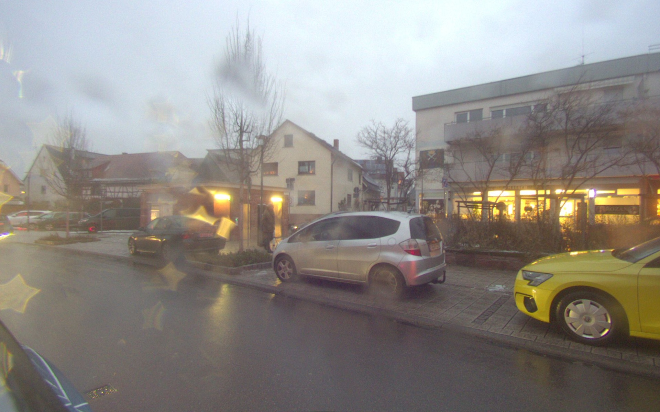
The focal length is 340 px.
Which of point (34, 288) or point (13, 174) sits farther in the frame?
point (13, 174)

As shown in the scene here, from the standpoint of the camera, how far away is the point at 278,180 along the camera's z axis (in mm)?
32313

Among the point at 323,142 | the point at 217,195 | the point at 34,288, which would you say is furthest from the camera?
the point at 323,142

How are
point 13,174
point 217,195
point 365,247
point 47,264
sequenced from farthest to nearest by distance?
point 13,174
point 217,195
point 47,264
point 365,247

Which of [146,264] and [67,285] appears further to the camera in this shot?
[146,264]

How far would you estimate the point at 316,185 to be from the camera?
30825mm

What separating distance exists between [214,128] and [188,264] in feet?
12.8

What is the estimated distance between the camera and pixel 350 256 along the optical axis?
20.8 feet

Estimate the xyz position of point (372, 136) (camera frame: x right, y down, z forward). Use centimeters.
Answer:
(160, -226, 1169)

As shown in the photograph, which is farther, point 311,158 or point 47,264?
point 311,158

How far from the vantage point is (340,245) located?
6.50 meters

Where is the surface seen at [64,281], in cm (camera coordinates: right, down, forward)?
(-577, 166, 760)

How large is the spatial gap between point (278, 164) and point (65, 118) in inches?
671

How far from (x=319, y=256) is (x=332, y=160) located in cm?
2470

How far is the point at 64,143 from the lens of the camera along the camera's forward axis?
60.4 ft

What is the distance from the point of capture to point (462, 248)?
9.25 meters

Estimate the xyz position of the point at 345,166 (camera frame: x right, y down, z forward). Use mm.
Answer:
(2149, -3819, 35173)

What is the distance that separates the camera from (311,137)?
3381 cm

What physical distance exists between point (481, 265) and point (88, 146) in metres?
20.0

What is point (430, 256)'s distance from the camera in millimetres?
5861

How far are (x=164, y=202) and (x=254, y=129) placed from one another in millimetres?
12518

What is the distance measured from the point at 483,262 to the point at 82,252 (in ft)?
50.0

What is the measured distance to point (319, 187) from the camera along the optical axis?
30697mm
